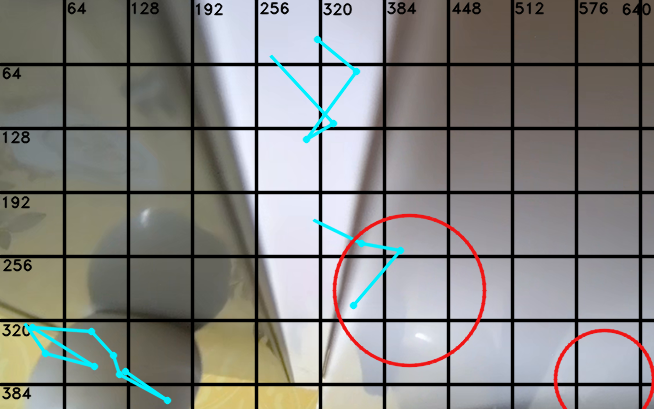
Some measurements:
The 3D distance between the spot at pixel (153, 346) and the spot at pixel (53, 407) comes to 1.8 cm.
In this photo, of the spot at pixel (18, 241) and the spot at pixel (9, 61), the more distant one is the spot at pixel (18, 241).
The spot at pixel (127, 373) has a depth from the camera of 8.7 cm.
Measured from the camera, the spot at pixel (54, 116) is 5.0 cm away.
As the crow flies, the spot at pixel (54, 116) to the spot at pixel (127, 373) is 5.4 cm.
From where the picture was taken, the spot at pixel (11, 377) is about 66.2 cm away.
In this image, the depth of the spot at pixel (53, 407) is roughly 8.7 cm.
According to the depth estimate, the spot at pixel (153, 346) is 9.0 cm from the camera.
